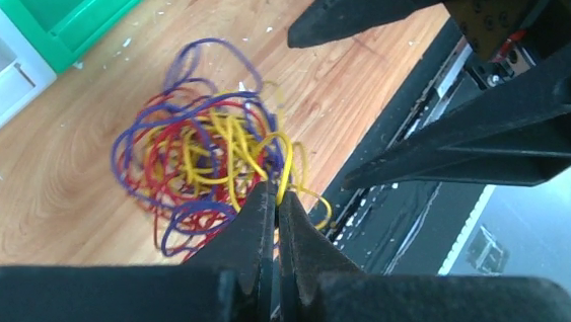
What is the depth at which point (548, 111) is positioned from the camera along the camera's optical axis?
0.395 feet

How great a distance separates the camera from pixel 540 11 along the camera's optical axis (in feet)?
0.538

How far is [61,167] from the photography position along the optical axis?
315mm

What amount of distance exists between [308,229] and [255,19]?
0.320m

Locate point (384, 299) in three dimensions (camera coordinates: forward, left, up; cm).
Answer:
(3.4, -0.8, -1.0)

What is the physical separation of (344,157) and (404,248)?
11.1cm

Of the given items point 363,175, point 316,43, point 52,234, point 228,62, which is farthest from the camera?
point 228,62

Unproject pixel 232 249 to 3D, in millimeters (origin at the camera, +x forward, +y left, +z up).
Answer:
(89, 11, -18)

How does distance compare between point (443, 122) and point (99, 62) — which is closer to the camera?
point (443, 122)

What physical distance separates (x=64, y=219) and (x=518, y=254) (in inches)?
18.69

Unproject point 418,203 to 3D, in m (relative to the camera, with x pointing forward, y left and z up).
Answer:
(0.453, -0.136, -0.043)

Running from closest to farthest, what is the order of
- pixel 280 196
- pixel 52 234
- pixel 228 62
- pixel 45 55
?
pixel 280 196 < pixel 45 55 < pixel 52 234 < pixel 228 62

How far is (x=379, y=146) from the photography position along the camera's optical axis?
44.6cm

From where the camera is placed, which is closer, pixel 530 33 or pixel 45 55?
pixel 530 33

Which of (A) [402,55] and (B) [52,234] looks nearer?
(B) [52,234]

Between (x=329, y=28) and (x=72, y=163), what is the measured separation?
0.227 metres

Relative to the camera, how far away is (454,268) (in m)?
0.467

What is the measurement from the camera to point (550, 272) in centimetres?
53.1

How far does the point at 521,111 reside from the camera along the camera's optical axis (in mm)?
125

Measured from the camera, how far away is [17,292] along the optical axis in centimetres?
3.3

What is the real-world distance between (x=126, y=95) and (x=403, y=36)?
0.289 metres

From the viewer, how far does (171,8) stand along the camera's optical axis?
1.167 ft

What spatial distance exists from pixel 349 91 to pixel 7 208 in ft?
0.990
